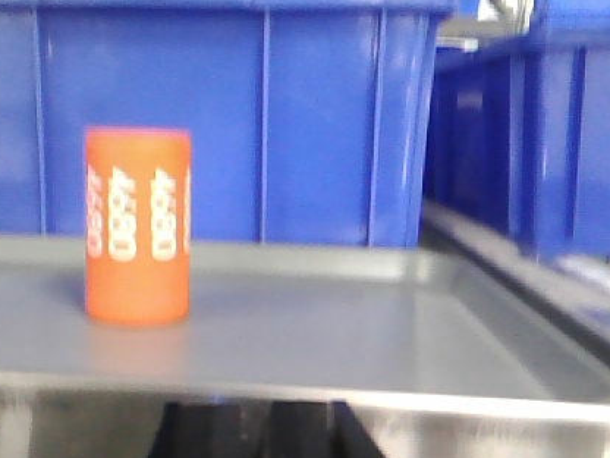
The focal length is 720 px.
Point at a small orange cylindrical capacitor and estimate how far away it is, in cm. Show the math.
Position in the image: (138, 226)
Opposite edges: (138, 128), (138, 325)
Apparent size = 325 - 128 = 197 px
Actual size: about 8.3 cm
Depth = focal length * actual size / apparent size = 720 * 8.3 / 197 = 30.3 cm
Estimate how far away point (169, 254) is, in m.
0.31
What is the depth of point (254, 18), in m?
0.42
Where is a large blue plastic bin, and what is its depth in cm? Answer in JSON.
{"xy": [160, 103], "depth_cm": 44.0}
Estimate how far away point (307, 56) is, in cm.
42.8
